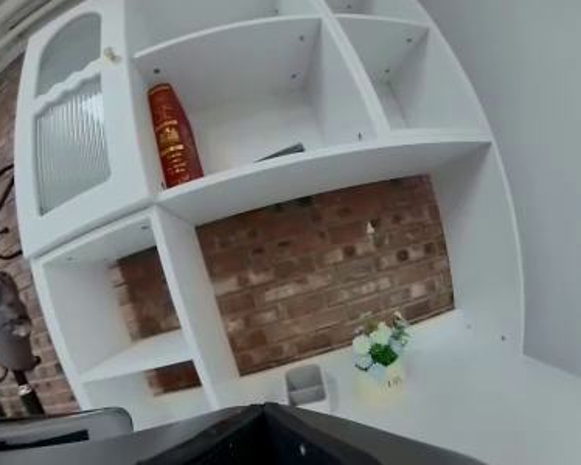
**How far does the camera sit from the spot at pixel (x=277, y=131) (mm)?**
642 millimetres

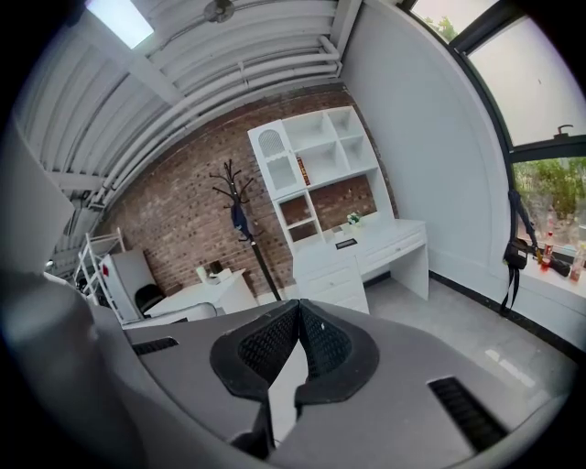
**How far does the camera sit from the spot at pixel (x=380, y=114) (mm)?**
993 millimetres

